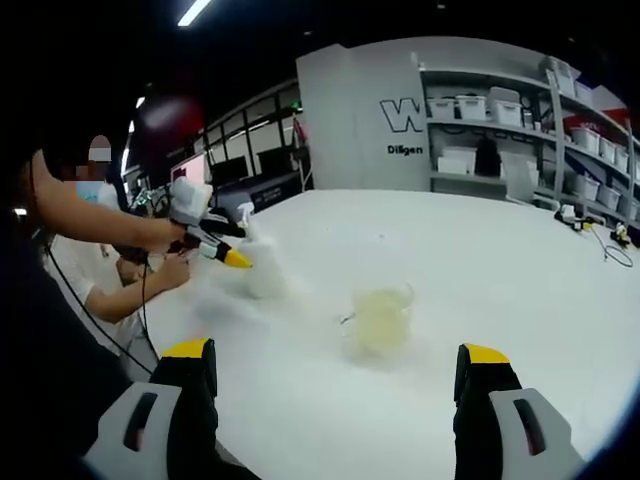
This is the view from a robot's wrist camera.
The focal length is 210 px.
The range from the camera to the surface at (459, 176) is 1.783m.
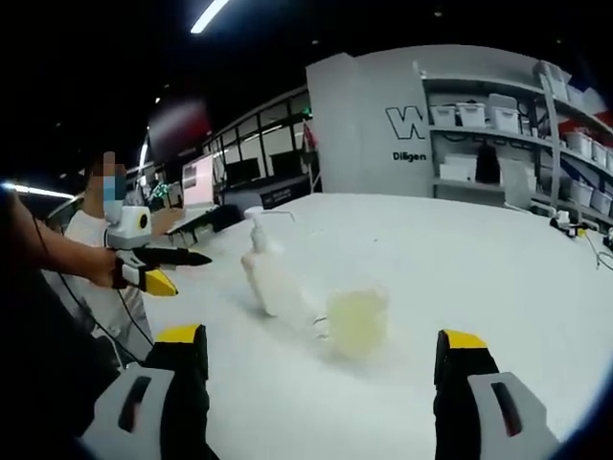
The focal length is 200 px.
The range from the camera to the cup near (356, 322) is 0.229m.
